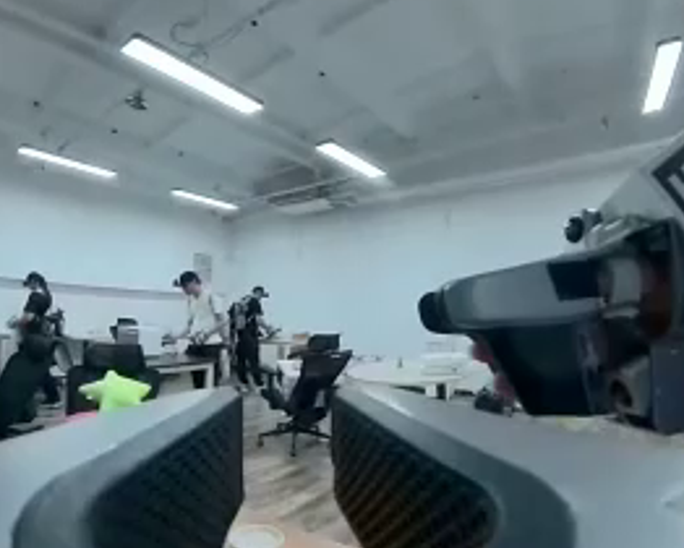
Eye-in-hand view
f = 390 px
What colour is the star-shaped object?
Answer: The star-shaped object is bright green.
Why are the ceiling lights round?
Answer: They aren't; they're long and rectangular.
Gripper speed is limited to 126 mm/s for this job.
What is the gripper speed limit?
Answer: 126 mm/s
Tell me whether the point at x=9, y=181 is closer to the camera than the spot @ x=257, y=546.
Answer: No.
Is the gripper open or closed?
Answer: It is open.
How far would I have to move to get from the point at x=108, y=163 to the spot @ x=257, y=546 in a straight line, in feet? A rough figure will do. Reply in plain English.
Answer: Straight-line distance, the point at x=108, y=163 to the spot @ x=257, y=546: 18 ft.
